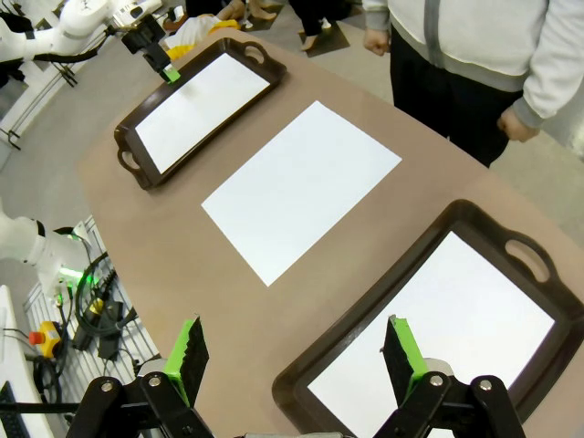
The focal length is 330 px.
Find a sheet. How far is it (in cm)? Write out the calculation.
Pixel: (295, 189)
Edges: (234, 246), (358, 129)
Size in the image = sqrt((358 - 234)^2 + (246 - 129)^2) = 170 px
True size ≈ 29.4 cm
Distance from the camera = focal length * true size / size in the image = 330 * 29.4 / 170 = 57.1 cm
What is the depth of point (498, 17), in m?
0.368
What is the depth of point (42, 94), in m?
2.843
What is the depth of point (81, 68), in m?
2.948
